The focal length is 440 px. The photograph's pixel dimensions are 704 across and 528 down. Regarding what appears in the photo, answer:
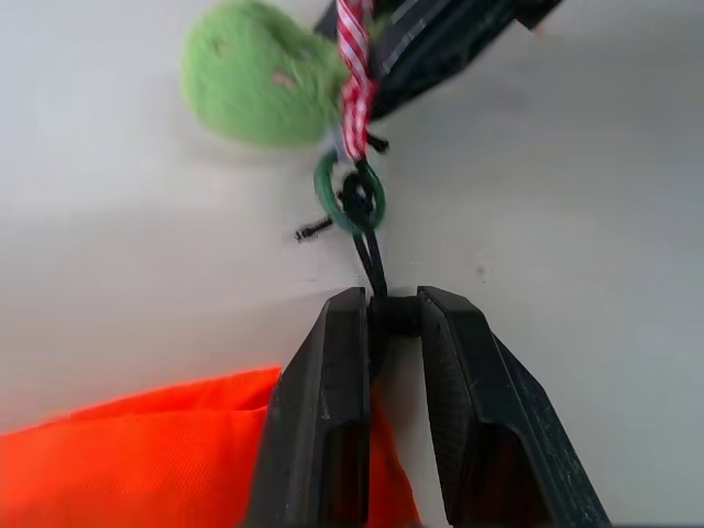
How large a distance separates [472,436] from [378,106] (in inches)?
2.79

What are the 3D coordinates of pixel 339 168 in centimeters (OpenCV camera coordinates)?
(-0.3, -2.3, 10.2)

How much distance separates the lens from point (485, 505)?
6.6 centimetres

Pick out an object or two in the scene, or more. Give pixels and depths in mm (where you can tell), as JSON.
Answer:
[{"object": "red-and-white checked ribbon", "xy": [354, 76], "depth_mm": 90}, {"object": "small green ring", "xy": [349, 194]}]

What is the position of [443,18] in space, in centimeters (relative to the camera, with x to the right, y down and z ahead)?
(1.9, -5.3, 9.1)

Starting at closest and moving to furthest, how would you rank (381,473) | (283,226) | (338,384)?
(338,384)
(381,473)
(283,226)

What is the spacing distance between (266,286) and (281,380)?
0.116 feet

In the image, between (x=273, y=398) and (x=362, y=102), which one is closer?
(x=273, y=398)

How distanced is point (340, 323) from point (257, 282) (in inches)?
1.28

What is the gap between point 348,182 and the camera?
9.8 centimetres

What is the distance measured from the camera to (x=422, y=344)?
0.093m

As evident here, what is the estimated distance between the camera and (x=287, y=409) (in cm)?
6.4

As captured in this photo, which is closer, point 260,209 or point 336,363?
point 336,363

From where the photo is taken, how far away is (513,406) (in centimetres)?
6.2

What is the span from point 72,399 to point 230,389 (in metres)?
0.030

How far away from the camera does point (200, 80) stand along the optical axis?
0.093 m

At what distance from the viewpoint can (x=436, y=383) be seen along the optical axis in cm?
8.1

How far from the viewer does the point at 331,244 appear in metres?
0.107
